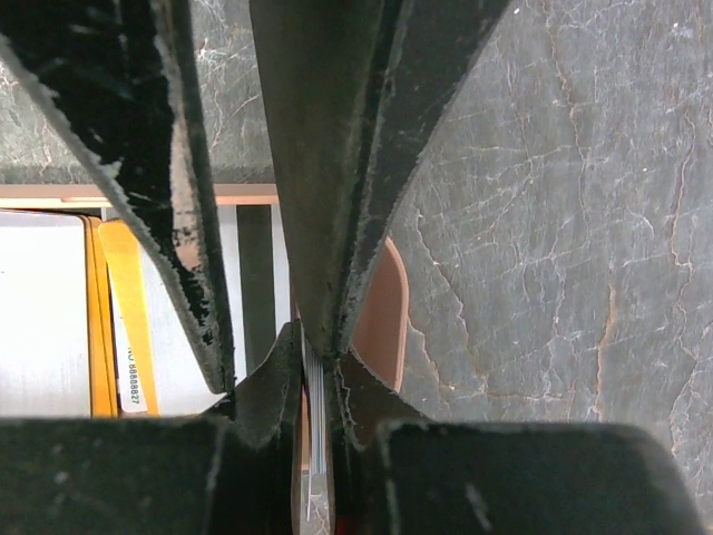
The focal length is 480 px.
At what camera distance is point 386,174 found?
6.4 cm

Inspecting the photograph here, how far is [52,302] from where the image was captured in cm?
16.7

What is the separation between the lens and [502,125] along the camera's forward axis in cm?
20.3

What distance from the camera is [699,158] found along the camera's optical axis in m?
0.23

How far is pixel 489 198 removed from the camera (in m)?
0.21

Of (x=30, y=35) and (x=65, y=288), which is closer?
(x=30, y=35)

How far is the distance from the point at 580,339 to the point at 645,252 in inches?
1.98

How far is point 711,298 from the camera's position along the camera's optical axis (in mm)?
254

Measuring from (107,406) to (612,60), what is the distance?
0.25 meters

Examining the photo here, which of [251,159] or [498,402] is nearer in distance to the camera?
[251,159]

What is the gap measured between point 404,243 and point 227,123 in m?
0.09

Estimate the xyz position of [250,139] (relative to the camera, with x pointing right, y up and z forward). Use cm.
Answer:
(-4.1, 4.9, 18.2)

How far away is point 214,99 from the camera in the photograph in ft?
0.57

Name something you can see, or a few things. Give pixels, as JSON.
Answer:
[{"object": "thin credit card", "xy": [315, 429]}]

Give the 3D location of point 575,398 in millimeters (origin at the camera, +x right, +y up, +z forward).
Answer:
(110, -67, 253)

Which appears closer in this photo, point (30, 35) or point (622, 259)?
point (30, 35)

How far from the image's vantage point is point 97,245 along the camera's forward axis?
0.17 meters

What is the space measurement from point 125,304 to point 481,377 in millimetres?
164
